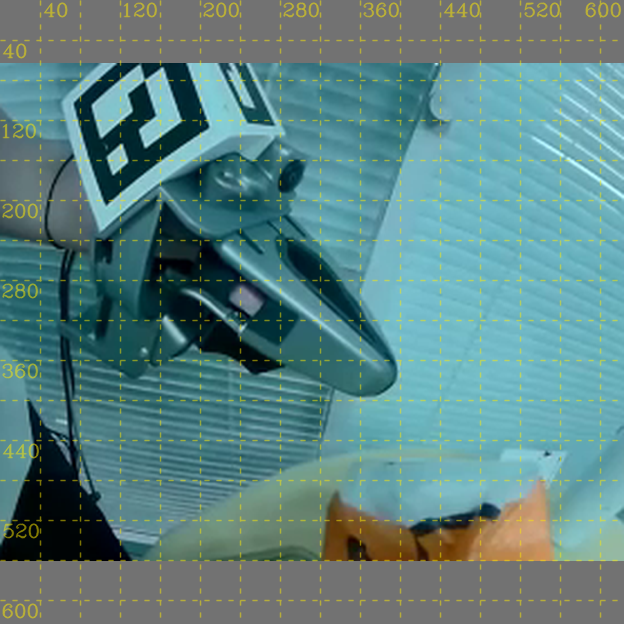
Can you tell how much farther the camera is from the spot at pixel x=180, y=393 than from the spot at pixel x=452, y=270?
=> 13.7 cm.
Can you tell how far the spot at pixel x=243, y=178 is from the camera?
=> 18.2 cm.
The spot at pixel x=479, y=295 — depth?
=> 41.7 cm.
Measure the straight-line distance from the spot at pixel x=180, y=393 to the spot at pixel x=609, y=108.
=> 69.3 cm.
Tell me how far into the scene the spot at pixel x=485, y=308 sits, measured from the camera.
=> 42.4 cm.
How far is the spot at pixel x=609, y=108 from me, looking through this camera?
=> 28.1 cm.
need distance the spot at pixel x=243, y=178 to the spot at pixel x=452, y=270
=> 30.7 cm.
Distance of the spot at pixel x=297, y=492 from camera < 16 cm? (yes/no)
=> No.
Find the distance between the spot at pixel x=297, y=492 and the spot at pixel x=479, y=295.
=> 33.4 cm.
